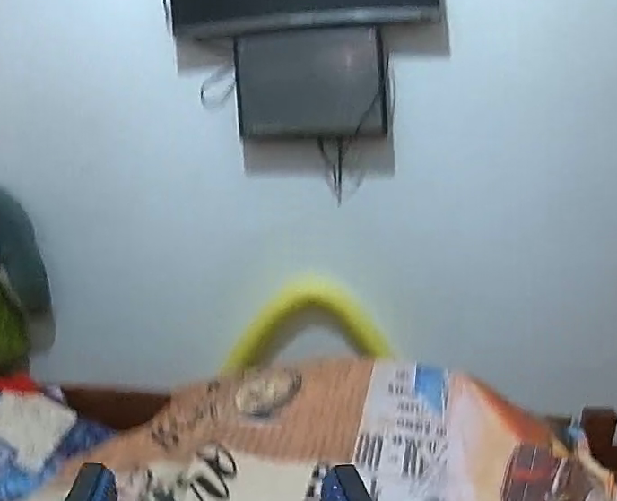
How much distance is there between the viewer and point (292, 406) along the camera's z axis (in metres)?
0.69

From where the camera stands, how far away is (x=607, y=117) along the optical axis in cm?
136.6

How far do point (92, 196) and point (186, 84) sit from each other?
466 millimetres

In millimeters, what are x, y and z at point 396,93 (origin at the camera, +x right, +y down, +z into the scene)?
(247, -429, 1462)

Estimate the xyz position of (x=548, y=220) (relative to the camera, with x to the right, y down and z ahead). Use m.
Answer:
(0.669, -0.105, 1.448)

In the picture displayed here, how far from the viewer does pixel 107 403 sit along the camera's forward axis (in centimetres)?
104.5

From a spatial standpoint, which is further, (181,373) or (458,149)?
(181,373)

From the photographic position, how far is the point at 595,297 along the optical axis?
1.46m

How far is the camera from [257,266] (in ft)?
5.29

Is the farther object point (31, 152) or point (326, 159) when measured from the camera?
point (31, 152)

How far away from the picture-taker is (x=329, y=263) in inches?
62.01

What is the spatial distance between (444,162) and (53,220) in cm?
122.6

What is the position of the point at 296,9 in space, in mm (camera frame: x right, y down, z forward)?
(-11, -645, 1386)

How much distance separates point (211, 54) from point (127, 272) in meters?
0.72

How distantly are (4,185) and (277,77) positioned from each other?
1.01 meters

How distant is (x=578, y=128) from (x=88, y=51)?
1.45 meters

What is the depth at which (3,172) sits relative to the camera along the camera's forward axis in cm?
169.4

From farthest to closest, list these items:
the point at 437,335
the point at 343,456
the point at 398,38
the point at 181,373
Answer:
the point at 181,373 → the point at 437,335 → the point at 398,38 → the point at 343,456

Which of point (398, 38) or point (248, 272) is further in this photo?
point (248, 272)

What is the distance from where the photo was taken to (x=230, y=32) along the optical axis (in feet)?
4.71

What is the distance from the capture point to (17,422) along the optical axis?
3.172ft

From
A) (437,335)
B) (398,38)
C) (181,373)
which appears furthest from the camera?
(181,373)

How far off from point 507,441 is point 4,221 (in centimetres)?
155.3
